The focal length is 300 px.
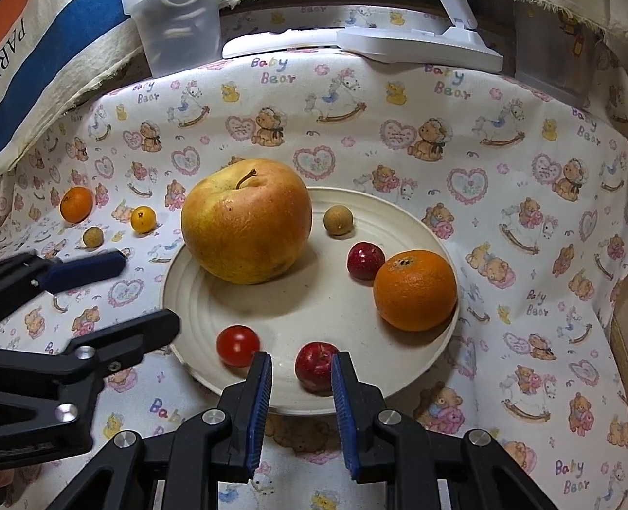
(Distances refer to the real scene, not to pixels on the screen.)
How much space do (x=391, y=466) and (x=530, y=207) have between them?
0.747 feet

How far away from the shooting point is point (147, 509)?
4.5 cm

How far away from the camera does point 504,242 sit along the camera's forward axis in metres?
0.214

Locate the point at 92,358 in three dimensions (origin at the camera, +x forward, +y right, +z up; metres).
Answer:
(0.078, -0.077, -0.034)

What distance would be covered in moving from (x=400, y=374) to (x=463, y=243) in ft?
0.481

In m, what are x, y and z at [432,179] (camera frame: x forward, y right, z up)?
(0.226, 0.097, 0.063)

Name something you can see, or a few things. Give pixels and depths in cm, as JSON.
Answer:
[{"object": "small red fruit", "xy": [365, 259], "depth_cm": 19.6}, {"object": "brown longan", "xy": [338, 220], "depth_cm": 23.2}, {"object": "cream plate", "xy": [302, 306], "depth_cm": 18.9}, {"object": "big yellow-red apple", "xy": [248, 220], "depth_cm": 15.5}, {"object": "cherry tomato", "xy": [237, 344], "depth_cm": 14.6}]

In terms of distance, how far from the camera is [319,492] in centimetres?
10.8

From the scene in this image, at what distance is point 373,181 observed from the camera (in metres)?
0.242

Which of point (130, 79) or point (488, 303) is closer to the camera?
point (488, 303)

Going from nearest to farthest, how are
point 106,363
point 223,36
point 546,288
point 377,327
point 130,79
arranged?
1. point 106,363
2. point 377,327
3. point 546,288
4. point 223,36
5. point 130,79

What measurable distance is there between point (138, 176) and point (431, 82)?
304mm

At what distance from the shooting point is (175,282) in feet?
0.612

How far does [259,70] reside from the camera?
199 mm

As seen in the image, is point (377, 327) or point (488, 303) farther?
point (488, 303)

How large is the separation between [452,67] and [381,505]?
0.898 ft

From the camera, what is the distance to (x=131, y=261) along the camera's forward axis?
0.777ft

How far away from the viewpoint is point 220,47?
9.07 inches
